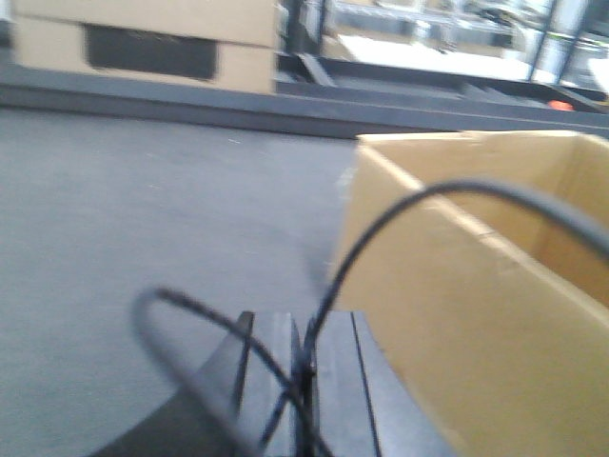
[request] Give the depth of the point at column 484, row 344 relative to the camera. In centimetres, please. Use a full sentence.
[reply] From where the picture was taken, the point at column 484, row 344 is about 31.0 centimeters away.
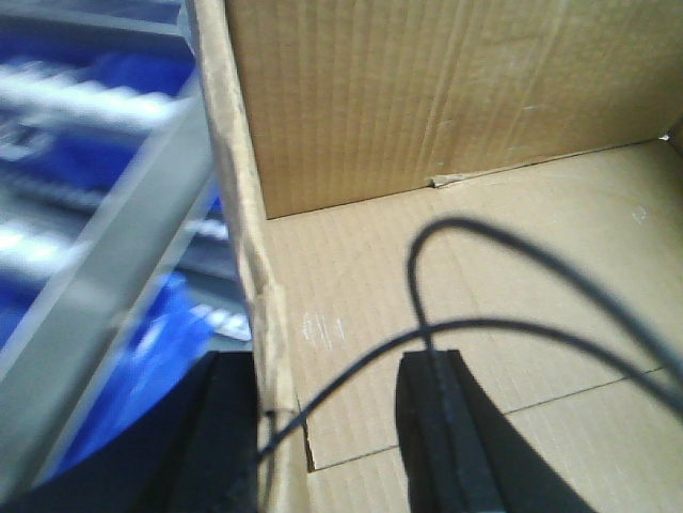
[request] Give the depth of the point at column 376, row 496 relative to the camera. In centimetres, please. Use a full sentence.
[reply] From where the picture was taken, the point at column 376, row 496 is about 25.7 centimeters away.
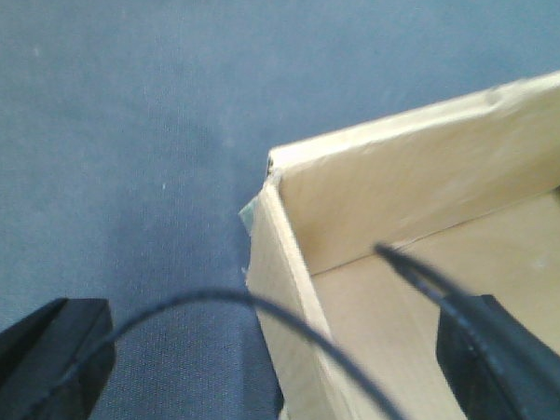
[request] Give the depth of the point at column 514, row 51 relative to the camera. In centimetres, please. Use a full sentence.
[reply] From where the picture was taken, the point at column 514, row 51 is about 55.9 centimeters away.
